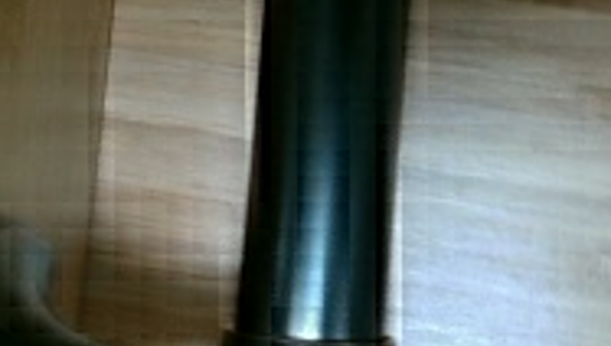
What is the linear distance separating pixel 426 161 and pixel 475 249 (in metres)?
0.019

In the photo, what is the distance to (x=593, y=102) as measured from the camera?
7.62 inches

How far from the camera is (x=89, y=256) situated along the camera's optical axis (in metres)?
0.203

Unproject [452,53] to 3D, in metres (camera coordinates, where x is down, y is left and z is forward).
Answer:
(-0.023, -0.029, 0.197)

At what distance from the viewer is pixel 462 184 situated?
0.196 m

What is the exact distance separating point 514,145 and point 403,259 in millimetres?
31

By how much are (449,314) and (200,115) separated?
2.46 inches

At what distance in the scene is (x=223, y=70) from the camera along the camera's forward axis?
0.203 metres

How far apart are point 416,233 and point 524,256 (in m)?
0.021

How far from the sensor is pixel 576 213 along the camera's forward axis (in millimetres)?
194

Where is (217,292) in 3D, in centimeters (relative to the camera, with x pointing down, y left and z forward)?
(2.3, 1.7, 20.2)

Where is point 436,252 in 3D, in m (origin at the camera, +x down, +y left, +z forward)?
(0.015, -0.025, 0.197)

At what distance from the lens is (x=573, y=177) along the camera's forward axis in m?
0.194

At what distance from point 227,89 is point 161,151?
0.71 inches

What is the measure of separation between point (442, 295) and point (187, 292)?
0.050m

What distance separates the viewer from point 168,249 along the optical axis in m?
0.202

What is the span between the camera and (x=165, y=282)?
0.202 meters

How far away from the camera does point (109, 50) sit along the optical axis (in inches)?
8.03
